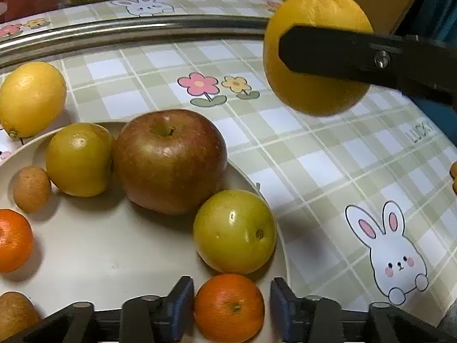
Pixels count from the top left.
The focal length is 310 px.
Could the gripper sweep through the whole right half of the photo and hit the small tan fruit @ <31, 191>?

No.

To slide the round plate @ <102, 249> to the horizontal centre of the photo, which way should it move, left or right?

Right.

